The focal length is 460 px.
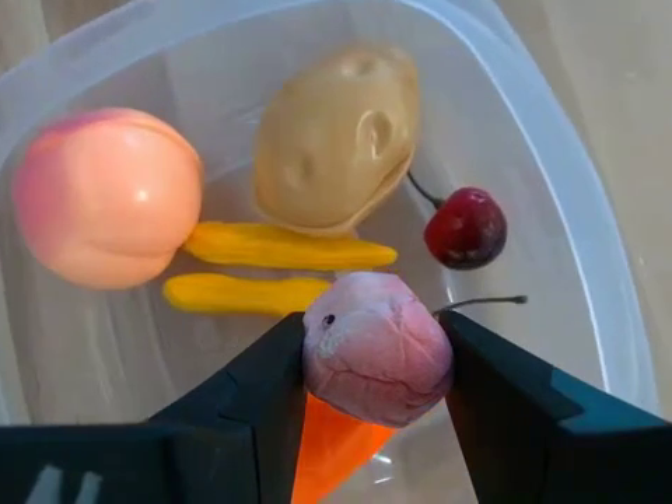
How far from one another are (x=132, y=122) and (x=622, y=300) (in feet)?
0.485

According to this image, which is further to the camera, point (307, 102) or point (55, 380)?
point (55, 380)

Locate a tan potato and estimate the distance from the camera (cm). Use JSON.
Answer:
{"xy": [335, 137], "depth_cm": 11.6}

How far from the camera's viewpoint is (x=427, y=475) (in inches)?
5.32

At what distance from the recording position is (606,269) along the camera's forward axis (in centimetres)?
13.3

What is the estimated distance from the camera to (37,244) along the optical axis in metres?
0.119

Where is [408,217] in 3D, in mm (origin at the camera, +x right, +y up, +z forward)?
(22, 11, 141)

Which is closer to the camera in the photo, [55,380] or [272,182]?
[272,182]

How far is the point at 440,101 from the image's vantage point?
0.143 meters

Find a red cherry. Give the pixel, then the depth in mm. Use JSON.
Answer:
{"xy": [465, 227], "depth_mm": 127}

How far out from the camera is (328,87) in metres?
0.116

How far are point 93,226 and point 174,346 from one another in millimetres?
46

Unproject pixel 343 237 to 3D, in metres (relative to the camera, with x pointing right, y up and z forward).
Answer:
(0.002, 0.004, 0.135)

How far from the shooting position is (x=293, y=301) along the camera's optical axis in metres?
0.135

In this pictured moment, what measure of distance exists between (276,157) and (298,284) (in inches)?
1.53

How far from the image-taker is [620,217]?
0.137 meters

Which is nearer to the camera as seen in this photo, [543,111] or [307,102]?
[307,102]

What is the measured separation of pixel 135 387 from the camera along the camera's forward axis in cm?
14.5

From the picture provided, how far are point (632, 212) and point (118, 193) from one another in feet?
0.485
